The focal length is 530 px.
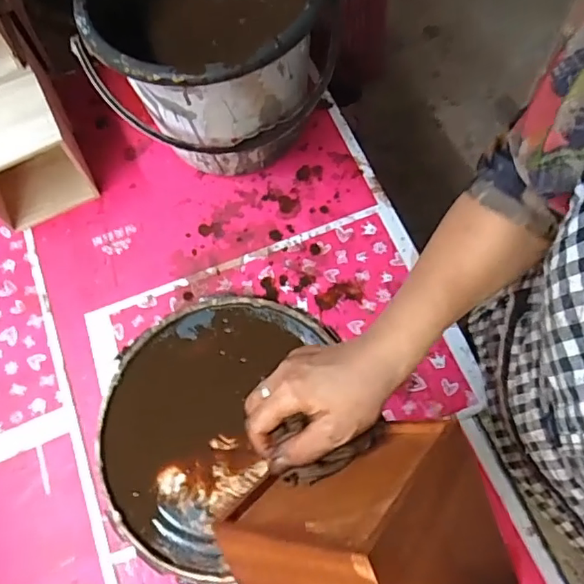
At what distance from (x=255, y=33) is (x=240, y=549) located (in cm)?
55.4

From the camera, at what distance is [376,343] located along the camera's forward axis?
38.1cm

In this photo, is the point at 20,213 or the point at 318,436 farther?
the point at 20,213

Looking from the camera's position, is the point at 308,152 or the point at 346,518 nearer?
the point at 346,518

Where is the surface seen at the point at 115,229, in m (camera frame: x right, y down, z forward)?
(-0.236, -0.084, 0.703)

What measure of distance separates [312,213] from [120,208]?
0.26m

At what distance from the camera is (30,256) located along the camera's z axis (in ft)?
2.29

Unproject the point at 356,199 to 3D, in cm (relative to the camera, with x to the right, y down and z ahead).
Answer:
(8.6, -12.3, 69.9)

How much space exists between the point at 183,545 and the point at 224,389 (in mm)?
160

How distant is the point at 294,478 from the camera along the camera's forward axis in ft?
1.24

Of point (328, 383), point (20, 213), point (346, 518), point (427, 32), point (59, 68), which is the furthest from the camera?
point (427, 32)

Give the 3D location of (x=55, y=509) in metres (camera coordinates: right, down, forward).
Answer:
(-0.255, 0.233, 0.585)

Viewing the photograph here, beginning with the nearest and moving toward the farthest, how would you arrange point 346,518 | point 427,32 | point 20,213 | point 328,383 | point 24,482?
point 346,518 < point 328,383 < point 24,482 < point 20,213 < point 427,32

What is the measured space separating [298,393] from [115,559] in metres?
0.34

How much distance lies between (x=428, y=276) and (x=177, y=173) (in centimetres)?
46.3

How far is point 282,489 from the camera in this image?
1.224ft

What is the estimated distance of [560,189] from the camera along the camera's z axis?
33.4 centimetres

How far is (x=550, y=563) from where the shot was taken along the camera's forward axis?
1.766 ft

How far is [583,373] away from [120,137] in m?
0.67

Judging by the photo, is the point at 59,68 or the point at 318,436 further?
the point at 59,68

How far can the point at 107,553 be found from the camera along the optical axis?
22.33 inches

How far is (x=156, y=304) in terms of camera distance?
0.67 meters

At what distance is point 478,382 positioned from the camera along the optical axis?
0.60 m
